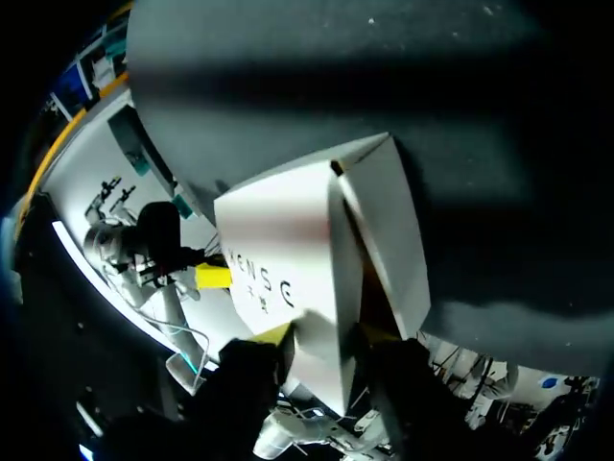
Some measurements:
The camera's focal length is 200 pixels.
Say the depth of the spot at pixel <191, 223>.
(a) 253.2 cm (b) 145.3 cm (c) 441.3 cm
(a) 253.2 cm
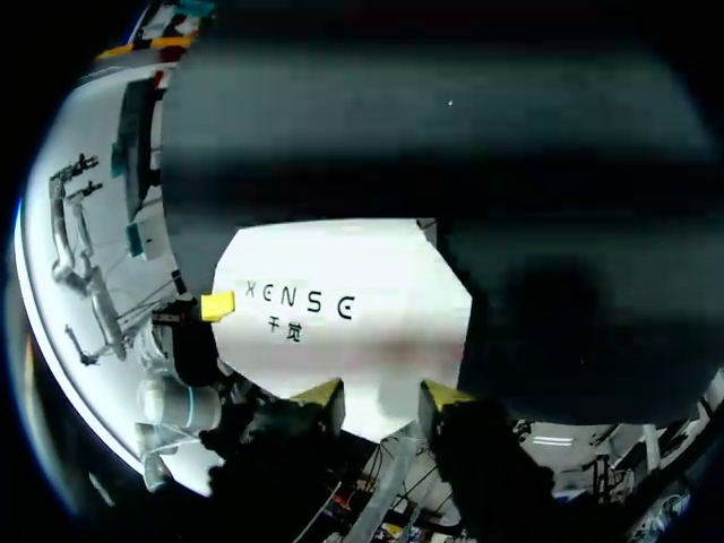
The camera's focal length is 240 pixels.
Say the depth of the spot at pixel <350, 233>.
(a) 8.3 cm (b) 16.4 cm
(b) 16.4 cm
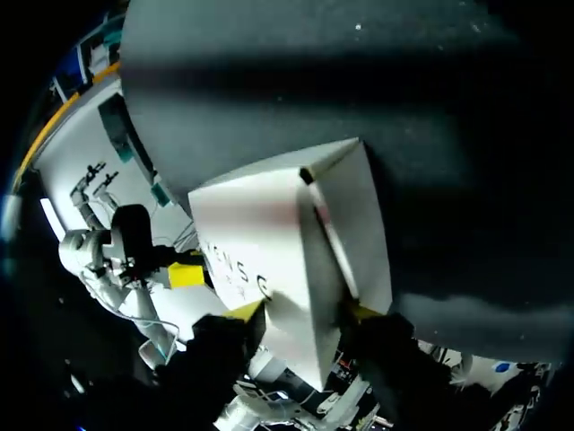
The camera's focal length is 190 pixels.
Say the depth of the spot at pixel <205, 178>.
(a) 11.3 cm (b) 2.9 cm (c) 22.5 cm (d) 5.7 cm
(c) 22.5 cm
